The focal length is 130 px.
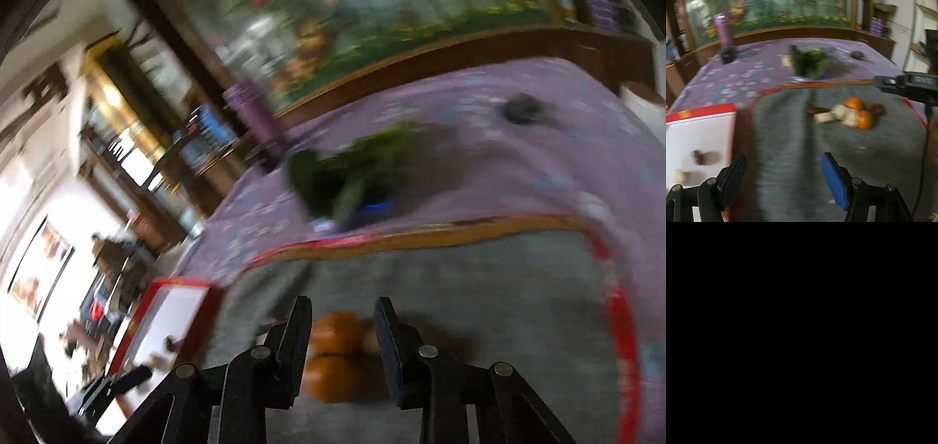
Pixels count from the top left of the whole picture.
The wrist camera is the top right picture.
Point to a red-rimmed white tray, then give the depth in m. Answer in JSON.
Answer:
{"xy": [689, 114], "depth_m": 0.210}

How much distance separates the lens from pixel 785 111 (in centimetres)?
24.1

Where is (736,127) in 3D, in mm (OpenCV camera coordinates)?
(-117, 28, 217)

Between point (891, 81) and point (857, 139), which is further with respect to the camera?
point (857, 139)

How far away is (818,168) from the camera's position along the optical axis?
0.17m

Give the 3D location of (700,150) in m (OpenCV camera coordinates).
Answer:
(-0.172, 0.066, 0.169)

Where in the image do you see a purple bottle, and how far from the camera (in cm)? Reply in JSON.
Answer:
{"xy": [724, 30], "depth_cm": 41.8}

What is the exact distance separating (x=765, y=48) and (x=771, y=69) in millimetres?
240

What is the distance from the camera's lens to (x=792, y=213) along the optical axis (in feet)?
0.39

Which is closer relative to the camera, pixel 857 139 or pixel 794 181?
pixel 794 181

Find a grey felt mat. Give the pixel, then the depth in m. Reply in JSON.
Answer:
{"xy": [790, 151], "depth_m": 0.183}

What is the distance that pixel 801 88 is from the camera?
11.18 inches

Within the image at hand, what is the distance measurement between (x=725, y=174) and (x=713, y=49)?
1.45 m

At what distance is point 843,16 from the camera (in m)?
1.17

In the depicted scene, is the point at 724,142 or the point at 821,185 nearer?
the point at 821,185

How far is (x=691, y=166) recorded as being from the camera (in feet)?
0.47

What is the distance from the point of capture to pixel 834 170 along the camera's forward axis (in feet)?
0.28

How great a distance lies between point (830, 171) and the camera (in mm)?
90

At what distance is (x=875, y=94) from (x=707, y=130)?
382mm

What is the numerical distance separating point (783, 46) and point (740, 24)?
91.3cm

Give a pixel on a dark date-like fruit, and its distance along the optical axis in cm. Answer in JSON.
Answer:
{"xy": [697, 157], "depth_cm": 14.7}
